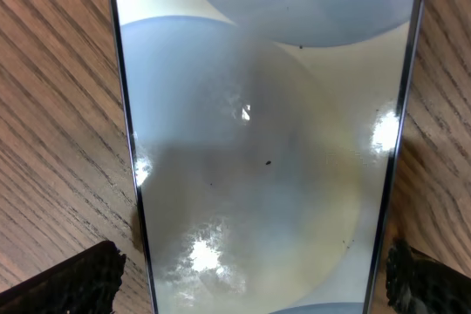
fingertip centering move for the phone located at x=266, y=82 - 0.3 centimeters to the right, 5.7 centimeters up
forward gap from the gripper tips along the approach axis to the phone located at x=266, y=82 - 0.5 centimeters
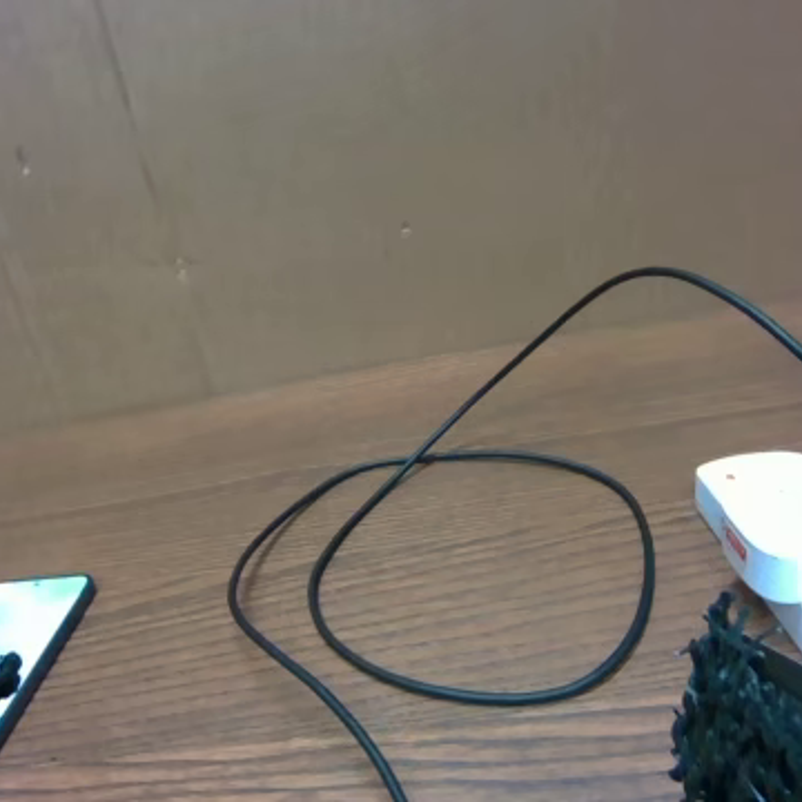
forward gap from the gripper tips along the approach axis to the phone located at x=32, y=604 - 25.7 centimeters
